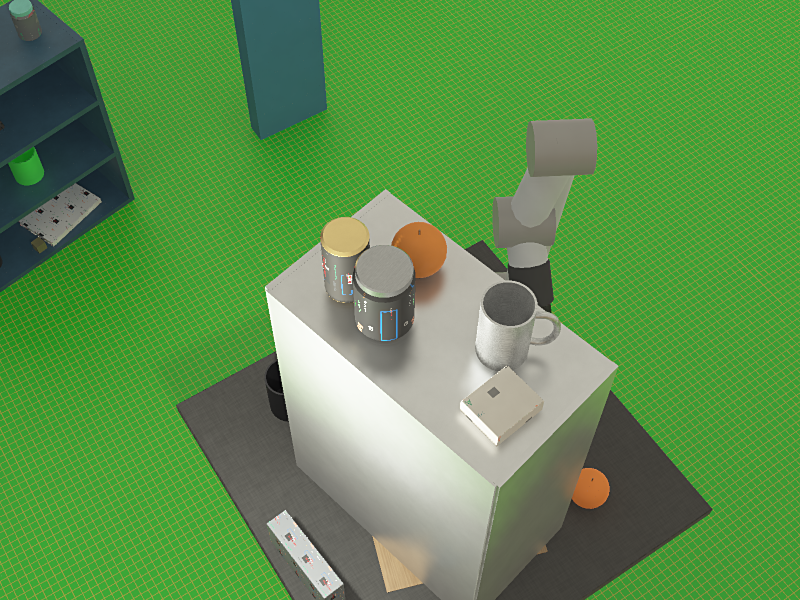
Give me the direct distance from the can located at 342,255 to the box located at 304,559.
~0.66 m
how far away is pixel 496,554 from the camera in this shot
~1.65 m
Which is nearest the camera out of the box located at 304,559 and the jar located at 384,292?
The jar
the can located at 342,255 further from lens than pixel 542,267
No
Taking depth into account, what's the distance between the jar located at 384,292 and pixel 237,519?
~1.65 m
Checking: how far is pixel 284,352 from pixel 539,434?
~0.44 m
Could you estimate how far pixel 331,331 is from the camera?
~1.51 m
Of pixel 190,41 and pixel 284,352, which has the smaller depth?
Pixel 284,352
